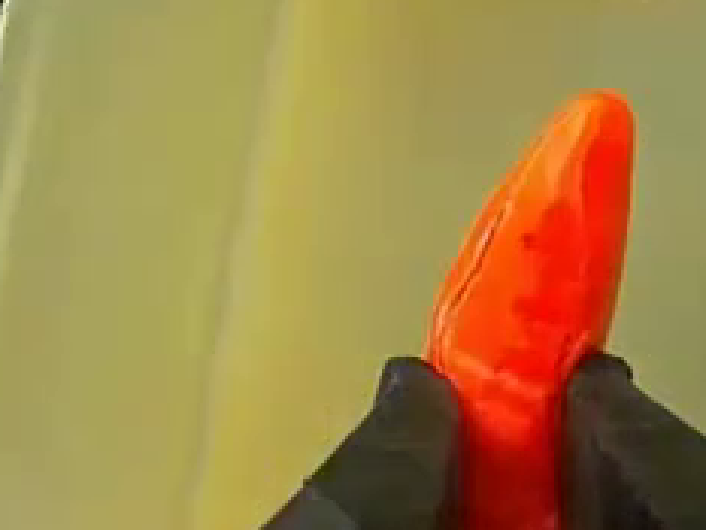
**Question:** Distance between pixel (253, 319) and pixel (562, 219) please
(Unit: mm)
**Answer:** 121

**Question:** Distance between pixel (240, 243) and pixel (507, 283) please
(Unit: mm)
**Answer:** 121

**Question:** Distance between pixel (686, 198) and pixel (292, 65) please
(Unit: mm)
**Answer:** 89

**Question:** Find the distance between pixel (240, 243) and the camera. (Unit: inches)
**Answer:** 8.4

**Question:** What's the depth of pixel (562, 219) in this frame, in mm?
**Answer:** 99

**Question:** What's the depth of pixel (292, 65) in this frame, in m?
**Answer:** 0.213

